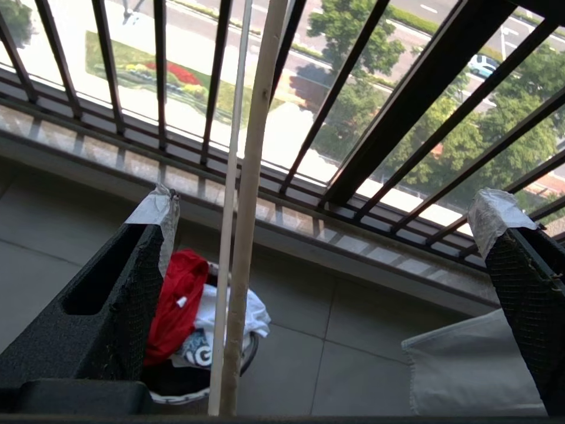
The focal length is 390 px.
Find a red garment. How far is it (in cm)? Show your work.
Location: (172, 327)
Endpoints: (164, 361), (191, 250)
Size in the image = √((191 - 164)² + (361 - 250)²) = 114 px
Real size ≈ 26.8 cm
Distance from the camera = focal length · real size / size in the image = 390 · 26.8 / 114 = 91.7 cm
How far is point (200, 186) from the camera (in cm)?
115.1
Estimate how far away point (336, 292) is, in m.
1.39
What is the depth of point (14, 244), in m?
1.20
